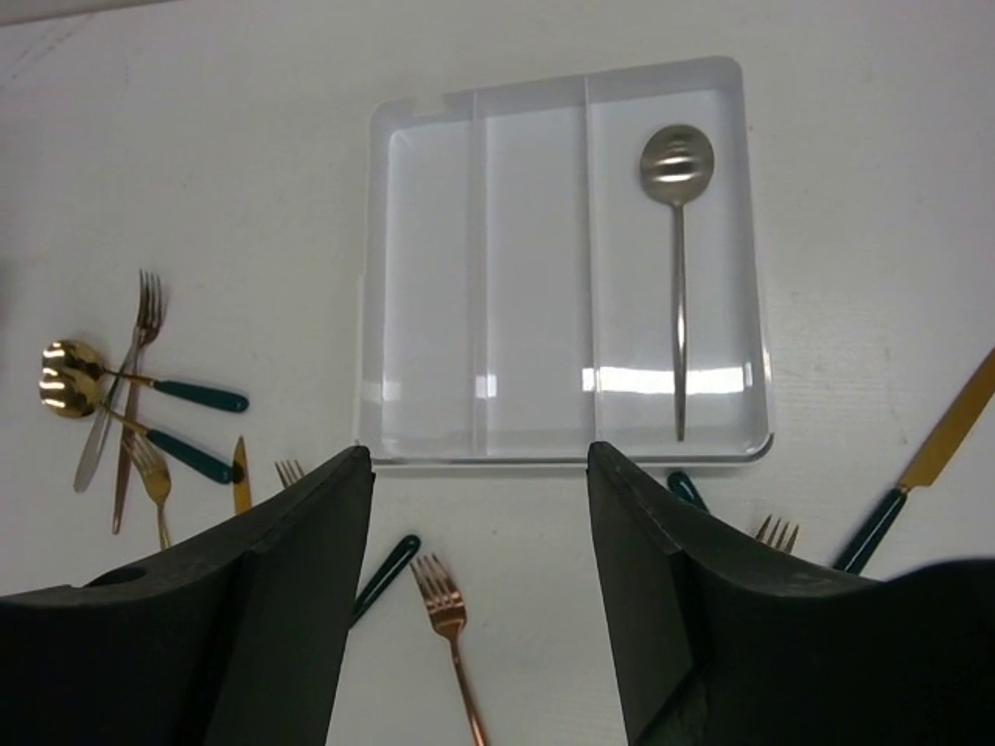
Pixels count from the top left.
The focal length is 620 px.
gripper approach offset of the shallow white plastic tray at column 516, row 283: 25.4 cm
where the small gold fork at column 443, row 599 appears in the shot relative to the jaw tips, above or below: below
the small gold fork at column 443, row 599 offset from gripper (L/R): 3.4 cm to the left
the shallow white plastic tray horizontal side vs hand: right
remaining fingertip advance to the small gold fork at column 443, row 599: 7.4 cm
